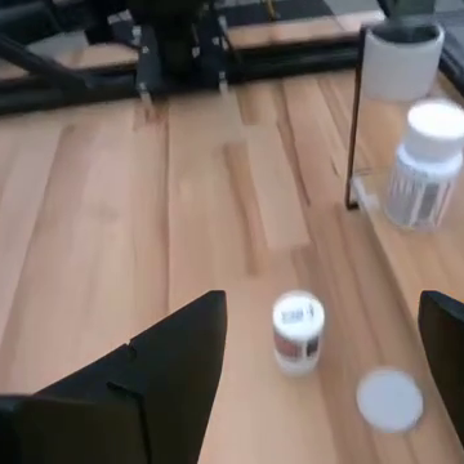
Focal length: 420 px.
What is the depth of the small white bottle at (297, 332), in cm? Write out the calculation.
Actual size ≈ 3.1 cm
Edges: (273, 332), (322, 332)
Size in the image = 322 - 273 = 49 px
Depth = focal length · actual size / size in the image = 420 · 3.1 / 49 = 26.6 cm
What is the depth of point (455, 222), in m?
0.348
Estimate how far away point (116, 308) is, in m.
0.357
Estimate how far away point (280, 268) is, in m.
0.377
